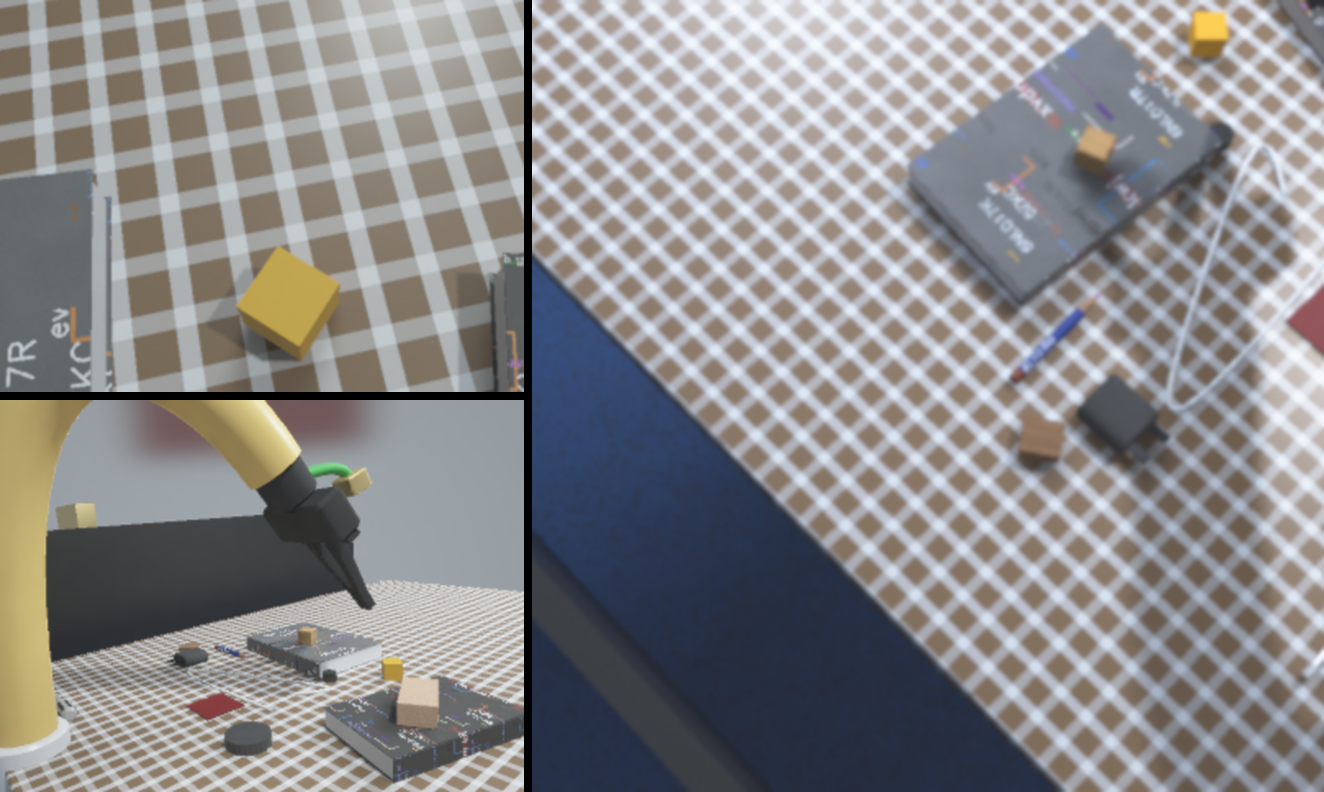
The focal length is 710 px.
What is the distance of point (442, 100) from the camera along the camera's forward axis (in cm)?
29.8

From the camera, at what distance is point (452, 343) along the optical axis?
0.256 meters

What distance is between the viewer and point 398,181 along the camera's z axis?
0.285 m

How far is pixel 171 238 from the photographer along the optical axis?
0.283m

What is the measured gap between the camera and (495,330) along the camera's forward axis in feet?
0.839

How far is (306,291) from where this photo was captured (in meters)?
0.243

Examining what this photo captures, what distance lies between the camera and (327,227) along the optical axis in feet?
0.916

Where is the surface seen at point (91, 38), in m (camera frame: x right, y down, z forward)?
(-0.076, -0.071, 0.326)

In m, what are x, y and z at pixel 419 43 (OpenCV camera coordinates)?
(0.071, -0.069, 0.311)

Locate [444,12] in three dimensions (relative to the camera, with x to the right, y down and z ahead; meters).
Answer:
(0.084, -0.085, 0.317)

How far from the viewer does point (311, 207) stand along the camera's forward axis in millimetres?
283

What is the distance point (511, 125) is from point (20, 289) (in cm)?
20.1

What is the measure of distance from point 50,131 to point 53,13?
0.062 meters

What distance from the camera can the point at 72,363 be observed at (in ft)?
0.788
